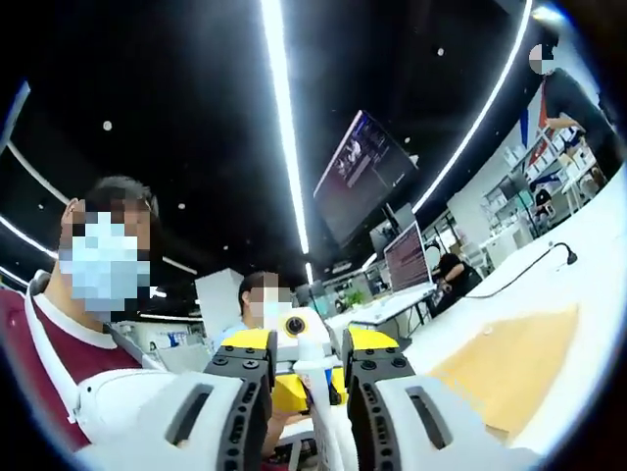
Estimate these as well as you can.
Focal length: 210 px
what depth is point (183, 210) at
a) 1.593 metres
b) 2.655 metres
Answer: b) 2.655 metres
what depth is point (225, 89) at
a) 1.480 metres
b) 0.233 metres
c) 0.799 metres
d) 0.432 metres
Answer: a) 1.480 metres
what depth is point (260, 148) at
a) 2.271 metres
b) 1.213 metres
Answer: a) 2.271 metres
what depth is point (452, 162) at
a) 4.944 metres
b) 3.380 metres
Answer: b) 3.380 metres
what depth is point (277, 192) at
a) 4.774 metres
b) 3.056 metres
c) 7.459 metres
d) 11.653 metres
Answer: b) 3.056 metres
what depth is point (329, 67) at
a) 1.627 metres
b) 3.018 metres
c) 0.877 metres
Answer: a) 1.627 metres
